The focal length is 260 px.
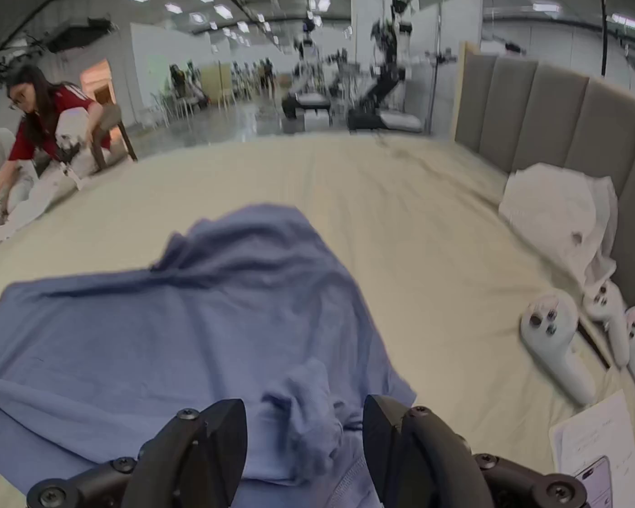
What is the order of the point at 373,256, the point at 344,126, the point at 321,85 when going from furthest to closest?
1. the point at 321,85
2. the point at 344,126
3. the point at 373,256

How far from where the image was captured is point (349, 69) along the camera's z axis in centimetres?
317.4

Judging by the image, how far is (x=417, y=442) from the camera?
64mm

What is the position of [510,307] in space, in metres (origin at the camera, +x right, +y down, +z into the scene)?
(0.226, 0.054, 0.242)

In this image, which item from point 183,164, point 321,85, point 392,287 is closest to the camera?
point 392,287

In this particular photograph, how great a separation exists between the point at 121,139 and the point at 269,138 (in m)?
1.31

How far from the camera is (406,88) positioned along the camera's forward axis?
10.950ft

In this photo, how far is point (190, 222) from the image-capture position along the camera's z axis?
371mm

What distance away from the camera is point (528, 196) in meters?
0.34

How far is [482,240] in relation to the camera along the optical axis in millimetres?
336

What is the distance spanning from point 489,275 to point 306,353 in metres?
0.25

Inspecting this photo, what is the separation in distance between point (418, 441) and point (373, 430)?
3.6cm

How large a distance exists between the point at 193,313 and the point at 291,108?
3896 mm

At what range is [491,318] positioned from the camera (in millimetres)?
231

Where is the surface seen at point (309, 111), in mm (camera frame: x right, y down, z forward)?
(-103, -1995, 3293)

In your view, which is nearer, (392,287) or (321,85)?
(392,287)

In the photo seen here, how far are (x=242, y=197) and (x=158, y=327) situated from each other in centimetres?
26.8

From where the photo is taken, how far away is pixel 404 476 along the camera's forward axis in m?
0.06

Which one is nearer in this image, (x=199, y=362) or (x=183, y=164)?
(x=199, y=362)

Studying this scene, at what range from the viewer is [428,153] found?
2.096 feet

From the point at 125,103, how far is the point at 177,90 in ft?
4.22

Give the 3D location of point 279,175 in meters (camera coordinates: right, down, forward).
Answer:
(-0.074, -0.158, 0.498)

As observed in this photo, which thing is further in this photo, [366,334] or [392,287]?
[392,287]
